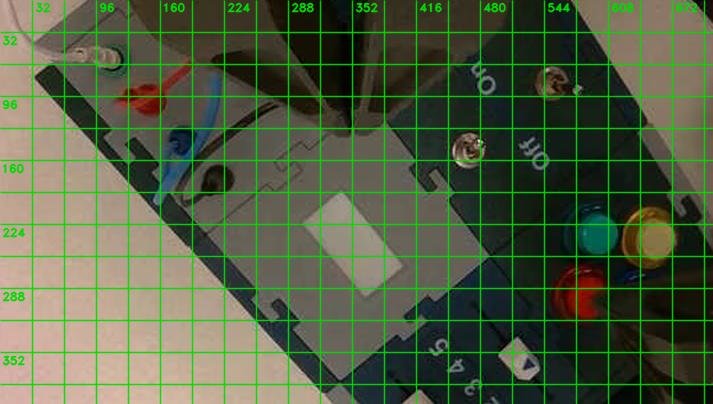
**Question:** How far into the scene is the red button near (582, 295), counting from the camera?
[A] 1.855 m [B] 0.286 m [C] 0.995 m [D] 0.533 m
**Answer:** [B] 0.286 m

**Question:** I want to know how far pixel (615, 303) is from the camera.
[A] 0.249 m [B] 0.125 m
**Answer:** [A] 0.249 m

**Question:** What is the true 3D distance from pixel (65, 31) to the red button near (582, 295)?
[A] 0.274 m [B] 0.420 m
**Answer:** [A] 0.274 m

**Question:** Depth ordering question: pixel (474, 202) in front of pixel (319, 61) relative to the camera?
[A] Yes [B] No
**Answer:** [B] No

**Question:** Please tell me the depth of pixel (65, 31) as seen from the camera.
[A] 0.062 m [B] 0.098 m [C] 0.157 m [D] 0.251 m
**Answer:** [D] 0.251 m

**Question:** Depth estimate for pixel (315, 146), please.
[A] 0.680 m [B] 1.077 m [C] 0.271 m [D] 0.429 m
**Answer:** [C] 0.271 m

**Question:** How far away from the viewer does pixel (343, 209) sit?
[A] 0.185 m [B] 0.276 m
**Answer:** [B] 0.276 m

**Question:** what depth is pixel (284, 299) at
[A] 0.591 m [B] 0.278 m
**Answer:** [B] 0.278 m

